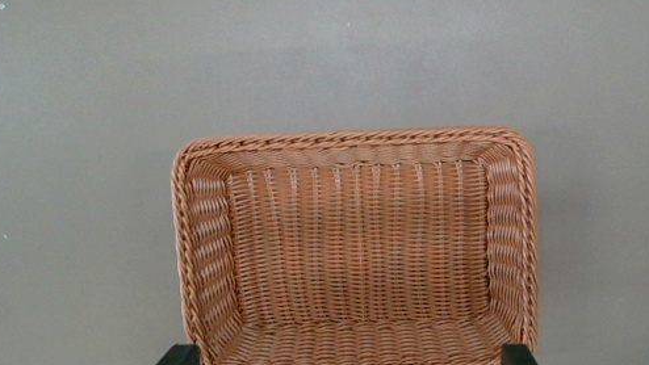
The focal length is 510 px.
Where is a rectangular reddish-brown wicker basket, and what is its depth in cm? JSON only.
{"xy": [346, 255], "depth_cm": 54.6}
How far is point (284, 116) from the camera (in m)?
0.54
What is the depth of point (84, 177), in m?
0.55
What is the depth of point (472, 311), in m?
0.55
